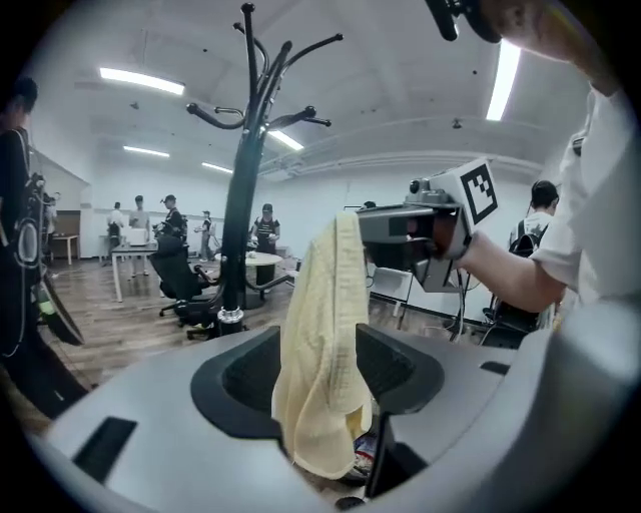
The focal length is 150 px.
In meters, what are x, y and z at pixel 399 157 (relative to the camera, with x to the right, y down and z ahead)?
(1.418, -1.637, 2.198)

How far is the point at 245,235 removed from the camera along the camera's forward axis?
0.930 ft

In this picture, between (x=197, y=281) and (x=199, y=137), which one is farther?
(x=199, y=137)

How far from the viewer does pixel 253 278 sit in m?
3.42

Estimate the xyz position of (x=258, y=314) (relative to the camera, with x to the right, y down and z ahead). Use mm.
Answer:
(-823, 877, 1941)

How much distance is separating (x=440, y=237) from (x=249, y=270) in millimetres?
4414

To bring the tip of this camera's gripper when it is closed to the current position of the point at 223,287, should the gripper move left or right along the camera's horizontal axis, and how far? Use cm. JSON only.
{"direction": "left", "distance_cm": 19.1}

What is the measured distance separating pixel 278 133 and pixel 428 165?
111.78 inches

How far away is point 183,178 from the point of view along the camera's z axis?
11.484ft

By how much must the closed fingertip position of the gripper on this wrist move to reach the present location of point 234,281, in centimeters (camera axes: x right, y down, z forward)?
(-17.1, 0.5, 16.3)

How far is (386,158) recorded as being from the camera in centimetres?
233.4

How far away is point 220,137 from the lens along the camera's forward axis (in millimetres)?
2908

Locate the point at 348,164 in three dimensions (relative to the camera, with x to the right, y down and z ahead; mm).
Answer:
(631, -1814, 2869)

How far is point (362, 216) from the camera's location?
155 mm

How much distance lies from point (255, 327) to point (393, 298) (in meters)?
2.46

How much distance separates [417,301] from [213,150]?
20.839 feet

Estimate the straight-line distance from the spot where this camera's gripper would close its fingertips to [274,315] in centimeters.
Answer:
214.3

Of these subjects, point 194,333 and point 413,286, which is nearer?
point 194,333

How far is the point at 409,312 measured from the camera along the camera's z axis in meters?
2.40

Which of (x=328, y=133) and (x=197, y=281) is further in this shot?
(x=328, y=133)

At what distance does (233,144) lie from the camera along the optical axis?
3285 mm

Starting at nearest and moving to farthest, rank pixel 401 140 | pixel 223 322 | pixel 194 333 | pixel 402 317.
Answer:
pixel 223 322, pixel 194 333, pixel 402 317, pixel 401 140

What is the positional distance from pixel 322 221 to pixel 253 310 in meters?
2.58

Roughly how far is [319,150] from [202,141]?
3211 mm

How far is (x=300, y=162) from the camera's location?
3581 millimetres

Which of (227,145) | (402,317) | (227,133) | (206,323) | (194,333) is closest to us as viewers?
(206,323)

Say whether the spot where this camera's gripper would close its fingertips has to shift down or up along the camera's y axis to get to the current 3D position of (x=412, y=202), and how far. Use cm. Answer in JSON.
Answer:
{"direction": "up", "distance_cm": 11.8}
